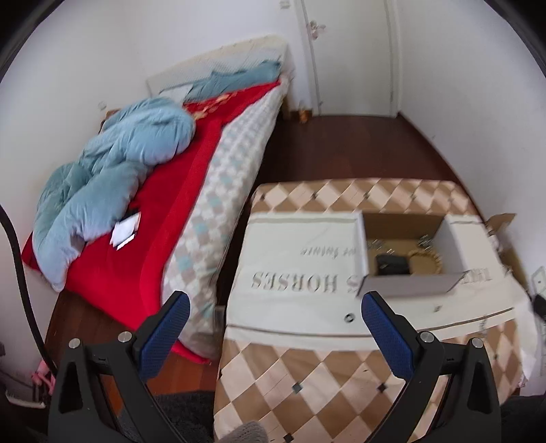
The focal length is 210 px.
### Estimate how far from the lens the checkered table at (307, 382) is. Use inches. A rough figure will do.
9in

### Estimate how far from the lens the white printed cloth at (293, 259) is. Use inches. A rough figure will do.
15in

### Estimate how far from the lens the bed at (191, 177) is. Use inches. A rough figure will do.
21in

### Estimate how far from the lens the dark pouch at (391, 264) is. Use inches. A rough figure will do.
11in

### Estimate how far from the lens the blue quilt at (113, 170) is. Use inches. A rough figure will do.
19in

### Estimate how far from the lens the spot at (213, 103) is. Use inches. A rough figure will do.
49in

